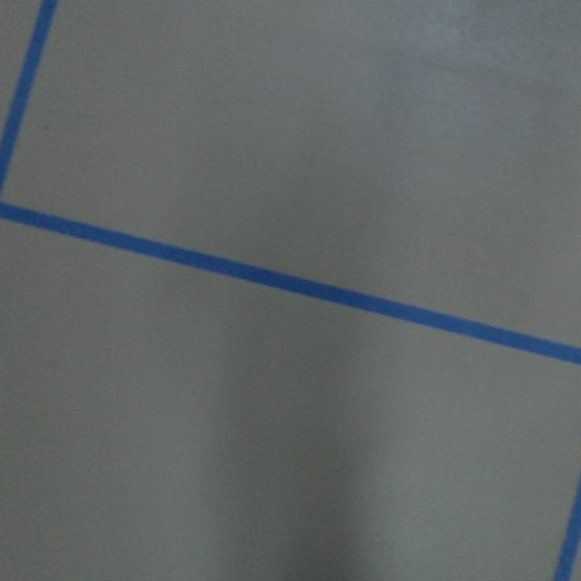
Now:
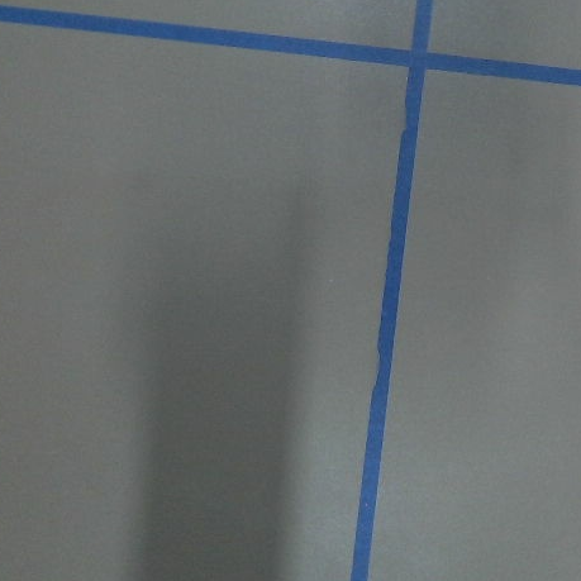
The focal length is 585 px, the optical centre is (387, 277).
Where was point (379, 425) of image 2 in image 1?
out of view
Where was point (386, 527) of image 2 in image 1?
out of view
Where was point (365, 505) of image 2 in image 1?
out of view
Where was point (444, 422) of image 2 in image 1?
out of view
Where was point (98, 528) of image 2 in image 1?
out of view
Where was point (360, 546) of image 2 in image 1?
out of view
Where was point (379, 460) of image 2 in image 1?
out of view
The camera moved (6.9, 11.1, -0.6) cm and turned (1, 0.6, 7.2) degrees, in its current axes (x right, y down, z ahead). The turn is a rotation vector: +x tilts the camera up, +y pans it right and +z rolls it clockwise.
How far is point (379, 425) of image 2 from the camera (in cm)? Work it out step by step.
Match in image 1: out of view, so can't triangulate
Depth by eye ≈ 36.1 cm
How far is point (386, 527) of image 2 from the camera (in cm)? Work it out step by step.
Match in image 1: out of view, so can't triangulate
Depth by eye ≈ 36.1 cm
